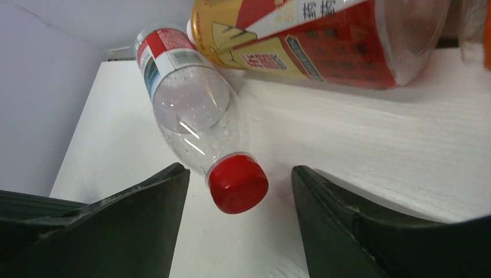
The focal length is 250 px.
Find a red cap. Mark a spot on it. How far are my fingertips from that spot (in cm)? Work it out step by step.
Where the fingertips would meet: at (239, 168), depth ≈ 14.9 cm
Red cap: at (237, 179), depth ≈ 11.2 cm
Ahead = object depth - fingertip depth = 11.2 - 14.9 = -3.7 cm
Right of the fingertips ≈ 0.0 cm
Down from the fingertips ≈ 0.0 cm
Distance = √(ahead² + right² + down²) = √((-3.7)² + 0.0² + 0.0²) = 3.7 cm
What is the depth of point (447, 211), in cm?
9.9
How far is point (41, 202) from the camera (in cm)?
33.7
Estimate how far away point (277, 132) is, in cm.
17.2
